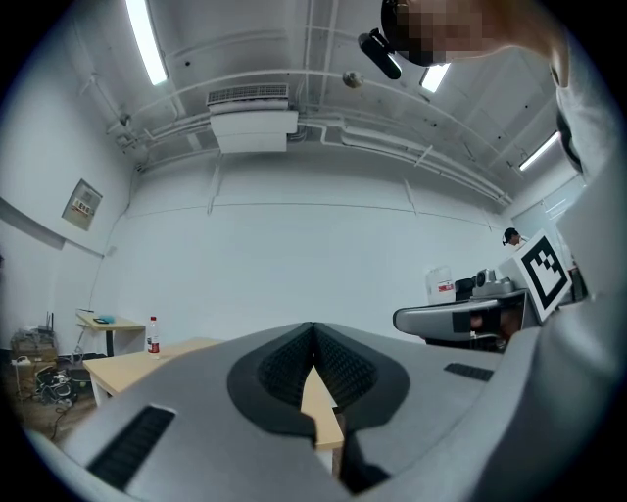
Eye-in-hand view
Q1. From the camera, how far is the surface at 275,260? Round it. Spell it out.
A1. One hundred forty centimetres.

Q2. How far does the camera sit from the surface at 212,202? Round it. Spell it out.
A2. One hundred fifty-four centimetres.

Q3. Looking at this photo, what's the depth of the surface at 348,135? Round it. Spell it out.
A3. One hundred forty-eight centimetres.

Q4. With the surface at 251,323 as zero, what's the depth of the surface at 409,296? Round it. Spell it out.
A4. Twenty-three centimetres.

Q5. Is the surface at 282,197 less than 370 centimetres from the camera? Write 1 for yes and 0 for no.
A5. 1

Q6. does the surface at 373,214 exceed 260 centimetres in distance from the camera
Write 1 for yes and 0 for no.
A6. 0

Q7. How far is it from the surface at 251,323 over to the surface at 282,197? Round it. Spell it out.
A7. One hundred thirty-six centimetres.

